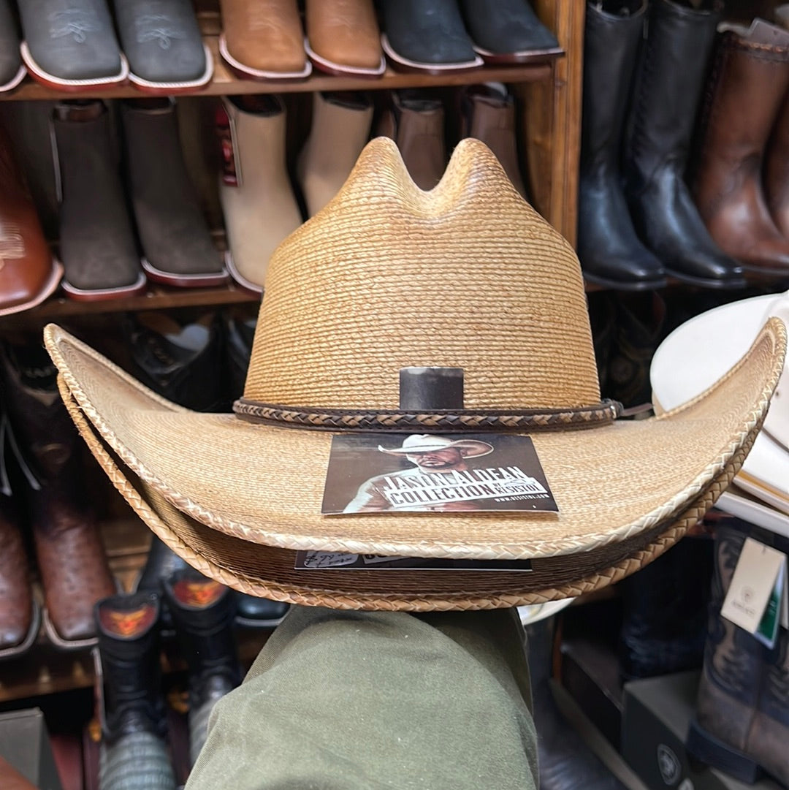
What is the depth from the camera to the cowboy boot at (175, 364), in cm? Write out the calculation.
Opposite edges: (130, 356), (224, 356)
True size parallel to the image plane ≈ 17.2 cm
Apparent size = 224 - 130 = 94 px
Focal length ≈ 700 px
Distance = focal length * true size / apparent size = 700 * 17.2 / 94 = 128.1 cm
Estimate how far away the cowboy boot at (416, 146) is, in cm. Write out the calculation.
Opposite edges: (420, 92), (420, 188)
True size parallel to the image plane ≈ 16.7 cm
Apparent size = 188 - 92 = 96 px
Distance = focal length * true size / apparent size = 700 * 16.7 / 96 = 121.8 cm
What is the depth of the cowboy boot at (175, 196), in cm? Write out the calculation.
Opposite edges: (131, 99), (191, 286)
True size parallel to the image plane ≈ 33.4 cm
Apparent size = sqrt((191 - 131)^2 + (286 - 99)^2) = 196 px
Distance = focal length * true size / apparent size = 700 * 33.4 / 196 = 119.3 cm
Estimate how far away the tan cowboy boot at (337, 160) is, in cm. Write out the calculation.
Opposite edges: (342, 92), (313, 216)
True size parallel to the image plane ≈ 22.2 cm
Apparent size = sqrt((342 - 313)^2 + (216 - 92)^2) = 127 px
Distance = focal length * true size / apparent size = 700 * 22.2 / 127 = 122.4 cm
